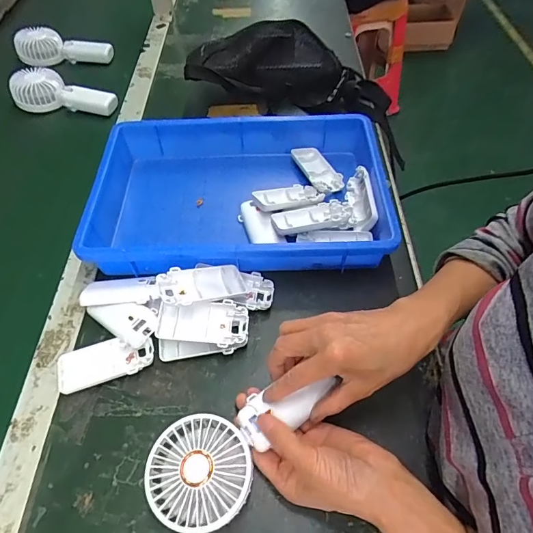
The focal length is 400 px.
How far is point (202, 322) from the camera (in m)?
0.42
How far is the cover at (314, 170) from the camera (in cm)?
57.9
